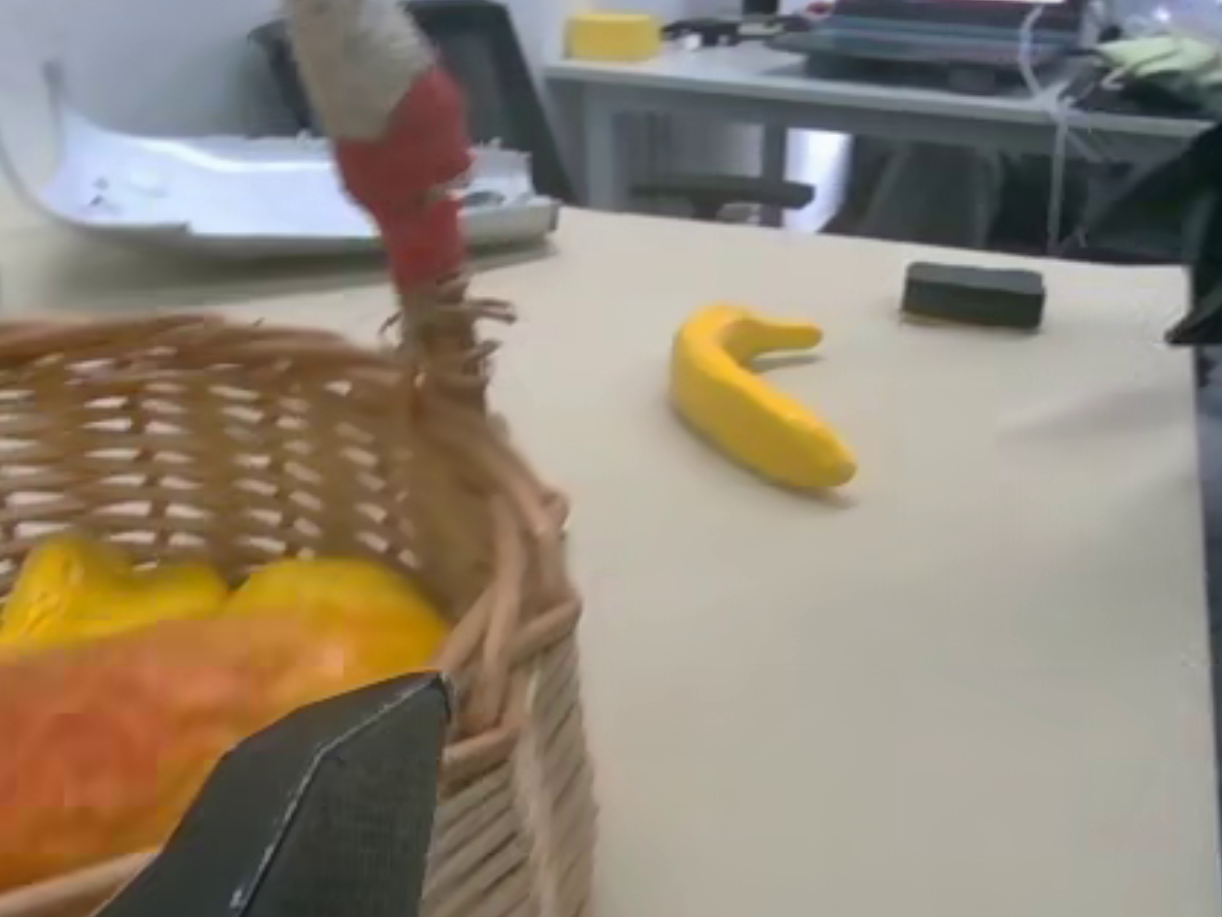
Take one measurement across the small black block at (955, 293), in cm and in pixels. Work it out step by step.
Physical size ≈ 7.1 cm
Endpoints: (904, 288), (1043, 302)
Size in pixels = √((1043 − 904)² + (302 − 288)²) = 140 px
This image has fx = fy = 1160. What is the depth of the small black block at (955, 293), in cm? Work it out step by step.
Distance from the camera = focal length × physical size / size in pixels = 1160 × 7.1 / 140 = 58.8 cm
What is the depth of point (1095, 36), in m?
1.322
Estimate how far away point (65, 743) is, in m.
0.145
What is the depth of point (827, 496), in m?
0.431
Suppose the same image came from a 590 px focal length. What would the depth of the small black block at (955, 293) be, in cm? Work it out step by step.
Distance from the camera = focal length × physical size / size in pixels = 590 × 7.1 / 140 = 29.9 cm
